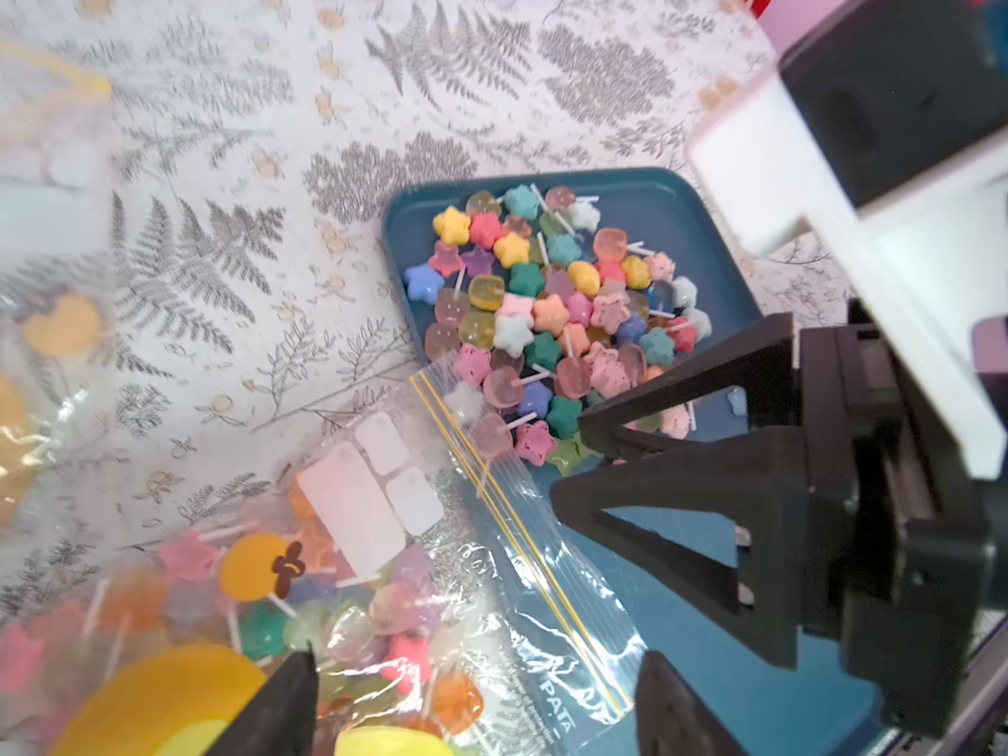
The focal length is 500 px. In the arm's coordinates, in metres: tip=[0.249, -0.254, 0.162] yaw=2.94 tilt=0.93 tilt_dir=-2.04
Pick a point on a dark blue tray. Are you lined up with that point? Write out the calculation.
Dark blue tray: pixel (797, 715)
Going straight down, the gripper lands at: (374, 643)
Offset right in the image ~ 0.238 m
Offset up in the image ~ -0.039 m
Image right, in the arm's axes = (cos(yaw), sin(yaw)) = (cos(2.94), sin(2.94)) = (-0.980, 0.200)
Image up, in the arm's axes = (-sin(yaw), cos(yaw)) = (-0.200, -0.980)
Move = offset right * image right + offset up * image up = 0.238 * (-0.980, 0.200) + (-0.039) * (-0.200, -0.980) = (-0.225, 0.086) m
New position = tip + move = (0.249, -0.254) + (-0.225, 0.086) = (0.024, -0.168) m
Length of the move = sqrt((-0.225)**2 + 0.086**2) = 0.241 m
Lined up (within 0.02 m)? 0.241 >= 0.02, so no
